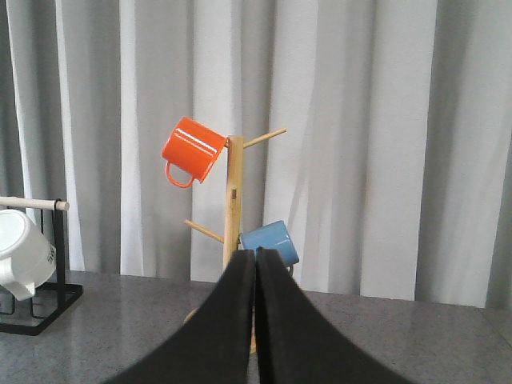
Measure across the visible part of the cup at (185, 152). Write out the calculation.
Actual size ≈ 6.5 cm
Edge pixels: (166, 143), (211, 166)
Size in the image = sqrt((211 - 166)^2 + (166 - 143)^2) = 51 px
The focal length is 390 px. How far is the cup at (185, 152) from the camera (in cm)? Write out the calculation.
Depth = focal length * actual size / size in the image = 390 * 6.5 / 51 = 49.7 cm
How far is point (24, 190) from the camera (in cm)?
76.6
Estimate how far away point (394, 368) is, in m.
0.521
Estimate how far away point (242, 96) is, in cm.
65.5
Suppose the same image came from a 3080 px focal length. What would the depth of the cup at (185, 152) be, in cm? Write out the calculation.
Depth = focal length * actual size / size in the image = 3080 * 6.5 / 51 = 392.5 cm
